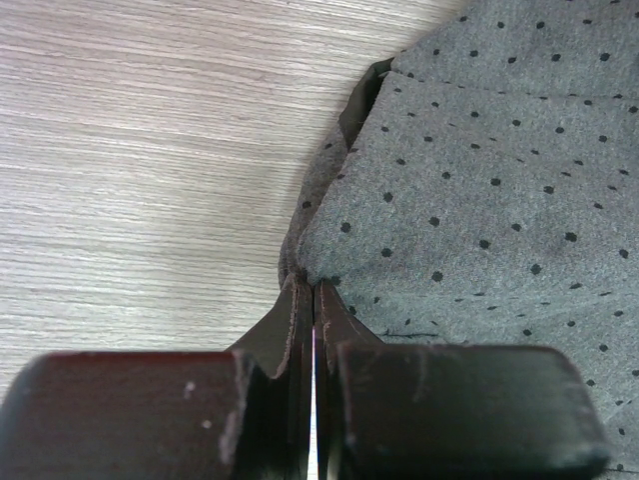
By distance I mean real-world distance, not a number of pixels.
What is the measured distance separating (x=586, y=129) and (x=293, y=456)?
25.3 cm

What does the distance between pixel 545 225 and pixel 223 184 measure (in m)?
0.172

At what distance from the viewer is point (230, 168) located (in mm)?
232

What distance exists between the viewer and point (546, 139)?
0.226m

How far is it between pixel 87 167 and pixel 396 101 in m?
0.179

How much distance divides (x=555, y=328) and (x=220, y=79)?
0.241 meters

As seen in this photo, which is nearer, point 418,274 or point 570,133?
point 418,274

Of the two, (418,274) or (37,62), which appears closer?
(418,274)

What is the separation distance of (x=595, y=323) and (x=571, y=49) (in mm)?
166

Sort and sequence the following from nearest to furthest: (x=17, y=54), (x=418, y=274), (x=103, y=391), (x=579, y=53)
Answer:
(x=103, y=391)
(x=418, y=274)
(x=17, y=54)
(x=579, y=53)

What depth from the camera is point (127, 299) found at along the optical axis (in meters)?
0.221

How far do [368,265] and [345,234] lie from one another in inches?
0.61

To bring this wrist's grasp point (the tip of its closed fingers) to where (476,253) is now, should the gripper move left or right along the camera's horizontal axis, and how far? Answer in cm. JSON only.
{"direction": "right", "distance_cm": 7.1}

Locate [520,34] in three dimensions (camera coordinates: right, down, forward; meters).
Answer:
(0.124, -0.128, 0.240)

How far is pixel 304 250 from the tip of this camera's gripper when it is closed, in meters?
0.016

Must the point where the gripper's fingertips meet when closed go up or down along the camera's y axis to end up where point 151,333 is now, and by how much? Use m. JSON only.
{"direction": "down", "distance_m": 0.034}

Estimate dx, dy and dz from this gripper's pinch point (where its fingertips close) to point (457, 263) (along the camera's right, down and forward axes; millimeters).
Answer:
(62, -9, 18)

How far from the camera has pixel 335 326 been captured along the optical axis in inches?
3.79

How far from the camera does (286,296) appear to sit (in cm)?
12.2

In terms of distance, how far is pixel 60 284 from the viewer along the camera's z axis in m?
0.216

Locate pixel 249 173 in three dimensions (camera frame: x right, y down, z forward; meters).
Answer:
(-0.042, -0.041, 0.233)

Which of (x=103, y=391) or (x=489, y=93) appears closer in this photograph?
(x=103, y=391)

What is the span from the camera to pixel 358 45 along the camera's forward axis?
24.5 centimetres

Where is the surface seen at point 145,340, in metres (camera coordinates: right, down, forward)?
(-0.100, 0.056, 0.222)

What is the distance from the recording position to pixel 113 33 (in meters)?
0.224

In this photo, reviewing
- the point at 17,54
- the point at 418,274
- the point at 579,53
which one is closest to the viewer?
the point at 418,274

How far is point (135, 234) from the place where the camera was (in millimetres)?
223
